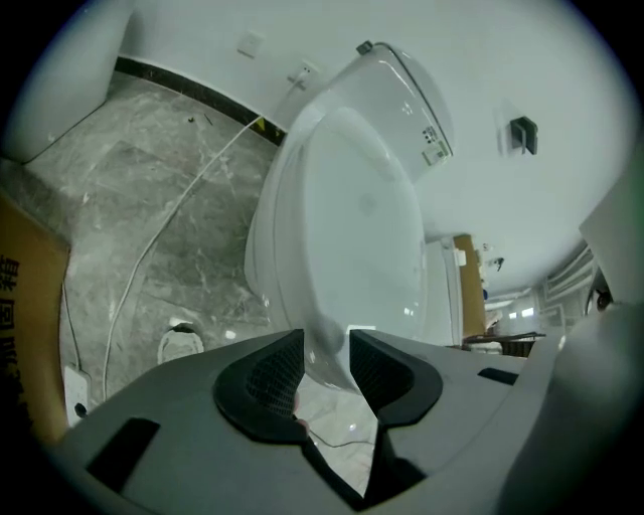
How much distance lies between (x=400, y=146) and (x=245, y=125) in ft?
2.354

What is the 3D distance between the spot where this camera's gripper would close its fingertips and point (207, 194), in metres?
0.584

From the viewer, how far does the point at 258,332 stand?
0.450m

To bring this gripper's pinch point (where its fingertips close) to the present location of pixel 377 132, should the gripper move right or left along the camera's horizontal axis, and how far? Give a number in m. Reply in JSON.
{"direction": "right", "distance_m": 0.125}

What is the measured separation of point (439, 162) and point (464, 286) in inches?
40.66

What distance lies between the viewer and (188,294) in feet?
1.124

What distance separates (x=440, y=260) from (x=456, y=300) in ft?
0.884

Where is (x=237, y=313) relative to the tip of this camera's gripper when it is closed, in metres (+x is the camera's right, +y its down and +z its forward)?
(-0.283, 0.124, 0.315)

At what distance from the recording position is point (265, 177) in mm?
589

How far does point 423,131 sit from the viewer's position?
0.296 metres

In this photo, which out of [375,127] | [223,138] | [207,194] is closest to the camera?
[375,127]

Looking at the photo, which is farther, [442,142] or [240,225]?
[240,225]

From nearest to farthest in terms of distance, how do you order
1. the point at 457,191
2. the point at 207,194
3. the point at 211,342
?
the point at 211,342 → the point at 207,194 → the point at 457,191

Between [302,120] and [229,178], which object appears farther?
[229,178]

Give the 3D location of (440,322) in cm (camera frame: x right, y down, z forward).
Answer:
(63.1, 36.1, 68.5)

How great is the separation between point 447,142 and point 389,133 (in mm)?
179

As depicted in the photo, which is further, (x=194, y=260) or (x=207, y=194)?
(x=207, y=194)

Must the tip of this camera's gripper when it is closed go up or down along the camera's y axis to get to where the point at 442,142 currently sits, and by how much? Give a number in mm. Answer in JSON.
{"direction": "up", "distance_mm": 379}

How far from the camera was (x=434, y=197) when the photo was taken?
0.803m

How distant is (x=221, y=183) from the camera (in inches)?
18.22

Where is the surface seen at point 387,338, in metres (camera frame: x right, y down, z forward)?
(0.035, 0.045, 0.075)

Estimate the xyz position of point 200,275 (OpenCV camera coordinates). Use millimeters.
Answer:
(-371, 54, 377)

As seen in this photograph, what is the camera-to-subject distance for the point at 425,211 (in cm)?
92.6

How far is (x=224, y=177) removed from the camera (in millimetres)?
473

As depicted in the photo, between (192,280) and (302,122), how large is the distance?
0.484 m

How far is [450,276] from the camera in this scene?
0.726m

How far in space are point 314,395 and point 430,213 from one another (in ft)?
4.109
